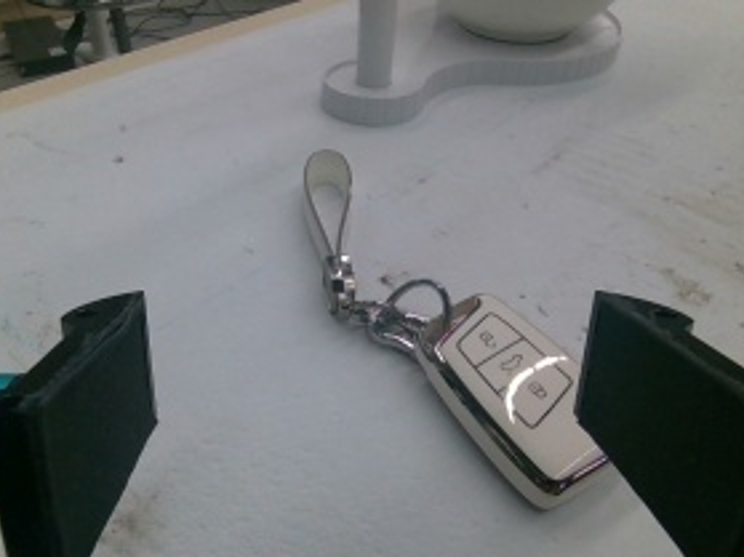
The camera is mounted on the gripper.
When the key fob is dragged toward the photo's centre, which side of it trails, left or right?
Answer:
Right
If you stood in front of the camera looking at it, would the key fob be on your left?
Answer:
Yes
